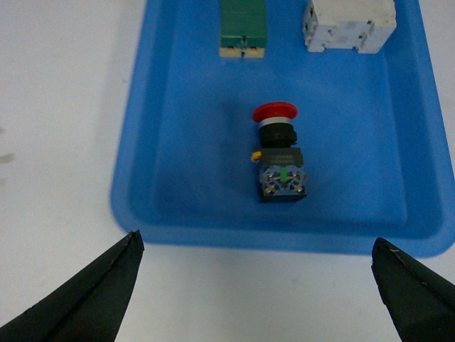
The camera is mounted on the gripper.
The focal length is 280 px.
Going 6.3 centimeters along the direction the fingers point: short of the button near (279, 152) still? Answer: Yep.
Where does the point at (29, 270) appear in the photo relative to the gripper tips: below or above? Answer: In the photo, the point at (29, 270) is below the gripper tips.
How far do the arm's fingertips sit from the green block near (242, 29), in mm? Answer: 229 millimeters.
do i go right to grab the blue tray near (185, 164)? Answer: Nope.
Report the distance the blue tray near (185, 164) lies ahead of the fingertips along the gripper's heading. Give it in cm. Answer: It's 14.6 centimeters.
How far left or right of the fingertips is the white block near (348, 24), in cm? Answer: Approximately 10.6 centimeters to the right.
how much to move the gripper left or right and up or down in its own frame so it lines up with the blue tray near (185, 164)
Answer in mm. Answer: Shift 45 millimeters to the left and 48 millimeters down.
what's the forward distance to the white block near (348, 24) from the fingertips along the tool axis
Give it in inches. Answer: Around 8.8 inches forward.
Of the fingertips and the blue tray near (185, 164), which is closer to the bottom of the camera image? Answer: The fingertips are closer to the bottom edge than the blue tray near (185, 164).
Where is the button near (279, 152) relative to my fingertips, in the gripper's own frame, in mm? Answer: The hand-frame displacement from the fingertips to the button near (279, 152) is 31 millimeters to the right, 26 millimeters down and 122 millimeters forward.
